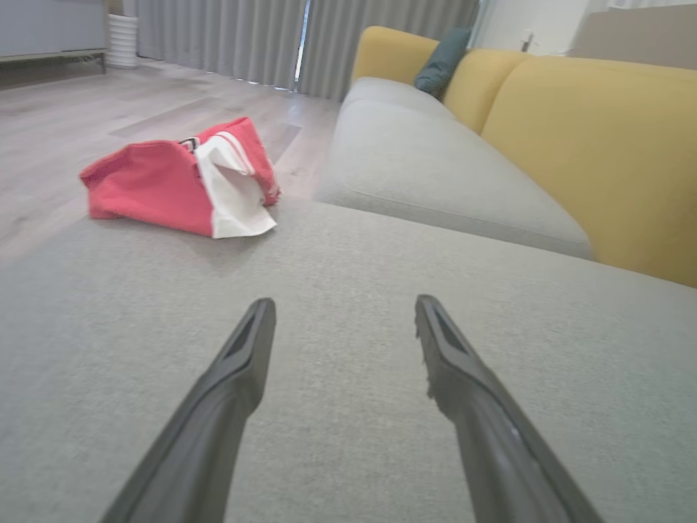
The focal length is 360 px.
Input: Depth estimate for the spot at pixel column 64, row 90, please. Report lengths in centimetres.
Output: It's roughly 196.8 centimetres from the lens.
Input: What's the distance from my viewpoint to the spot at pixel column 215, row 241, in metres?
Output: The spot at pixel column 215, row 241 sits about 0.333 metres away.
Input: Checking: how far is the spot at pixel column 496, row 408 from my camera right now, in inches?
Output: Maybe 2.6 inches.
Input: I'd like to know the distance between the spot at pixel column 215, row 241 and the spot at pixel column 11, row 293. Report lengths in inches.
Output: Close to 6.1 inches.
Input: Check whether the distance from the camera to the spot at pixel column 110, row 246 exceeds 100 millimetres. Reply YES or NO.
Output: YES.
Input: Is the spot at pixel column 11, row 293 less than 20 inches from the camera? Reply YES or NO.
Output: YES.
